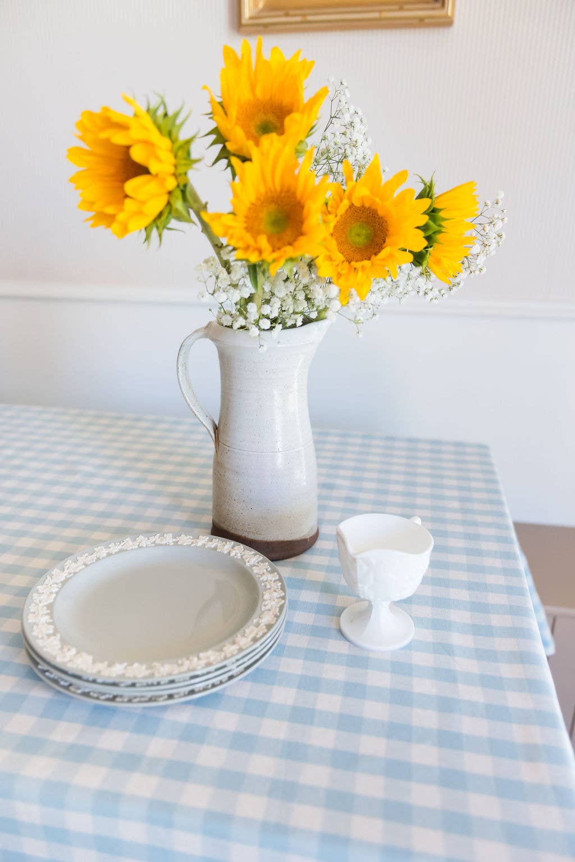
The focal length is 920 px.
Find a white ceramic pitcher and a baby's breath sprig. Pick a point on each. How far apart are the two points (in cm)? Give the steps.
White ceramic pitcher: at (261, 436), depth ≈ 86.0 cm
Baby's breath sprig: at (430, 282), depth ≈ 84.2 cm
Difference in the image plane ≈ 20.9 cm
Depth difference = 86.0 − 84.2 = 1.8 cm
Total distance = √(difference in the image plane² + depth difference²) = √(20.9² + 1.8²) = 21.0 cm
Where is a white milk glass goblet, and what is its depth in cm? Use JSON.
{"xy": [380, 576], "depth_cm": 75.1}
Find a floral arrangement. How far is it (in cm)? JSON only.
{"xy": [285, 201], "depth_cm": 70.7}
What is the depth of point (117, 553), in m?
0.869
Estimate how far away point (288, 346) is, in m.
0.829
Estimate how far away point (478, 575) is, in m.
0.895
